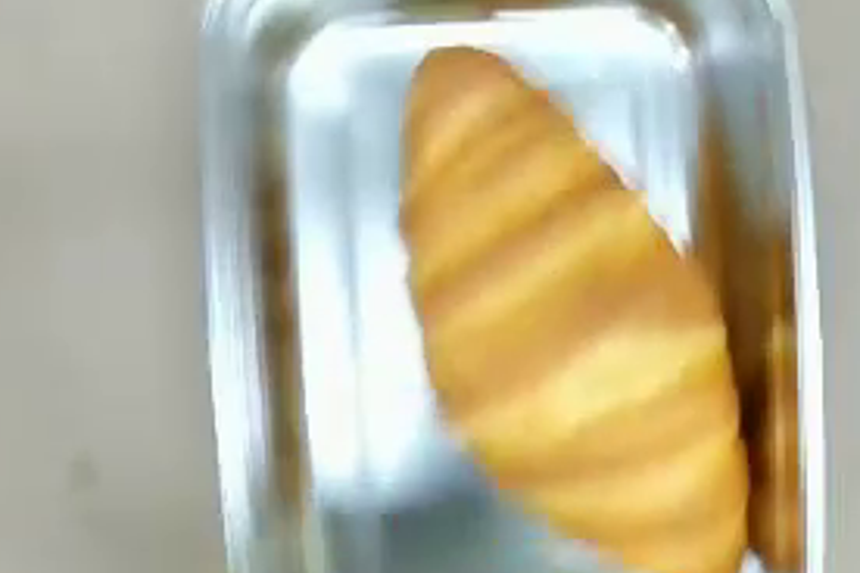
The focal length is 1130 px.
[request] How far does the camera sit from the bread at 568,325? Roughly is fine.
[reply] It's 24 centimeters away.
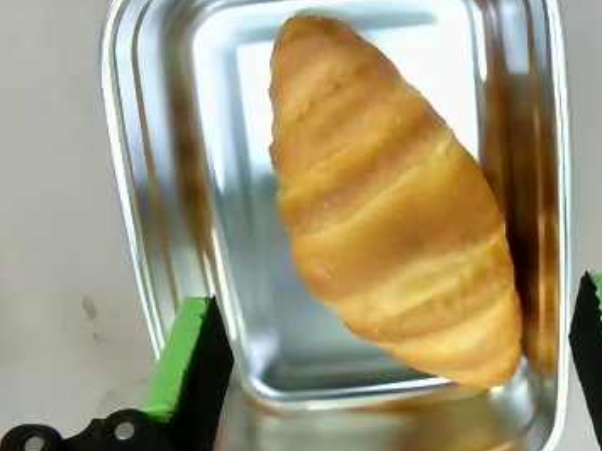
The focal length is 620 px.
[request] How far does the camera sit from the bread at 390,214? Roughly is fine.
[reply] It's 18 centimeters away.
